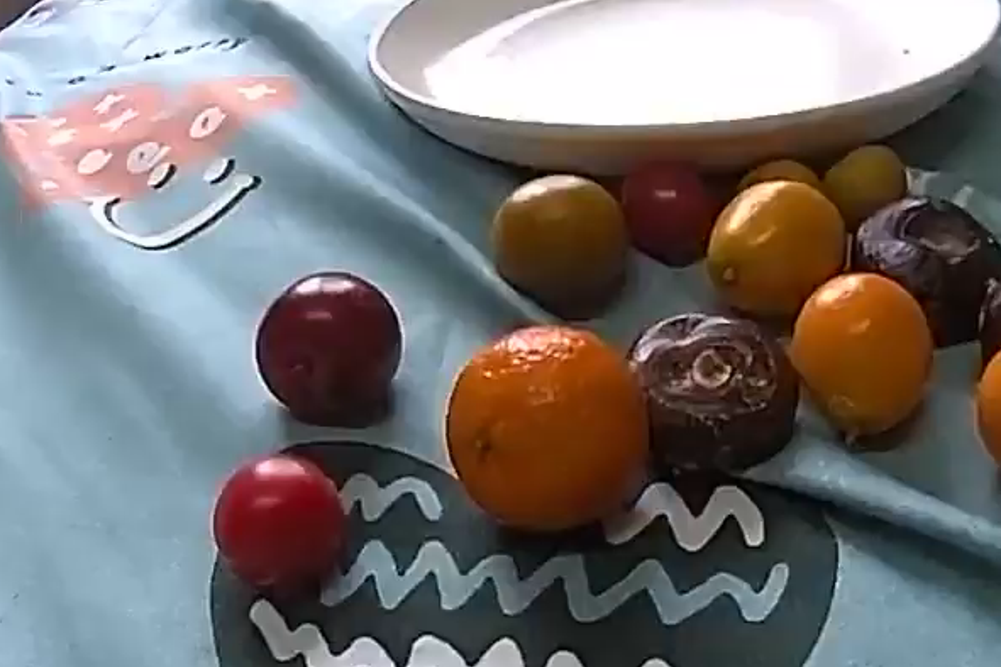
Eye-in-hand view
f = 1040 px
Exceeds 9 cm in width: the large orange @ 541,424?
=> Nope
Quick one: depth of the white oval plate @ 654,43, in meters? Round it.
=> 0.44
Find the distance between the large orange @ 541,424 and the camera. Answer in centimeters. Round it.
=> 22
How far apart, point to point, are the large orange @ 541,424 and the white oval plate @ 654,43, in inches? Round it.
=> 11
